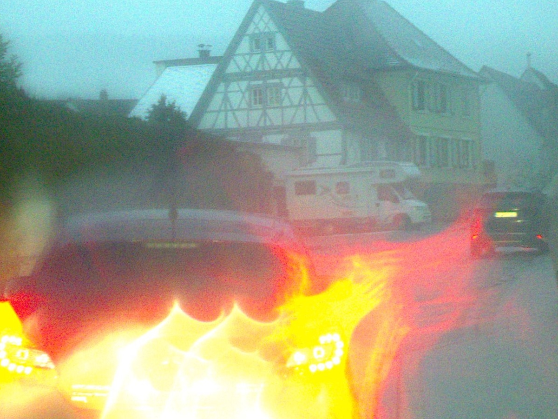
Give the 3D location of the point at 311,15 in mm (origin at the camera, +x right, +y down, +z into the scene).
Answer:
(1564, -9281, 76525)

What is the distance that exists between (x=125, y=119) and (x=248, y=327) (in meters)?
28.5

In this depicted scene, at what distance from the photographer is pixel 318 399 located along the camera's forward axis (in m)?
6.31

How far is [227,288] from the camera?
632cm

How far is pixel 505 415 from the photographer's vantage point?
11080 mm

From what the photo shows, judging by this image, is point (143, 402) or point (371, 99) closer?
point (143, 402)

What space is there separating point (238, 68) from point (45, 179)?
1810 inches

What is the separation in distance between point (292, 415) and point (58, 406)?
921 mm

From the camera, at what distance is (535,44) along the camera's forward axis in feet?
29.4

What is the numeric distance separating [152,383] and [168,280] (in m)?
0.43

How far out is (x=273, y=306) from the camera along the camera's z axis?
632 centimetres

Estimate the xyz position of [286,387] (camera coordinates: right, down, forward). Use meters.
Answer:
(0.03, 0.70, 6.31)

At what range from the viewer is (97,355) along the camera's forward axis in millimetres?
6269

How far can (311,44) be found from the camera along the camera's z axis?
73461 millimetres

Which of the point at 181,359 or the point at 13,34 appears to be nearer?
the point at 181,359

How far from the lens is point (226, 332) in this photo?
630cm

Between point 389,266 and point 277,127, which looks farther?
point 277,127

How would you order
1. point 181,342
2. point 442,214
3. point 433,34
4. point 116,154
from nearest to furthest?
point 181,342 → point 433,34 → point 116,154 → point 442,214

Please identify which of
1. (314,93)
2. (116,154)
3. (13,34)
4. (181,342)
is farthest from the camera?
(314,93)

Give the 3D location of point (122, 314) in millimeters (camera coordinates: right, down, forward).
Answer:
(-615, 407, 6244)

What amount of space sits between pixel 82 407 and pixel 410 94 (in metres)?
73.6

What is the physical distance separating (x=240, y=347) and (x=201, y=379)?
20 cm

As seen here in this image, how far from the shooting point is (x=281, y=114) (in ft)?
243
